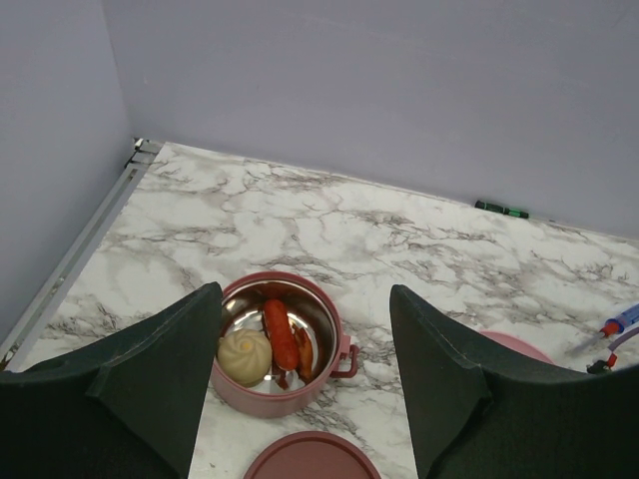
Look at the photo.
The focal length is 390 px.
Increasing the gripper's distance from the maroon disc lid requires a lateral move to the right.
In this shot, the vertical image direction of the red sausage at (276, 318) with respect to the maroon disc lid is up.
The sideways direction that takes the gripper toward the red sausage is left.
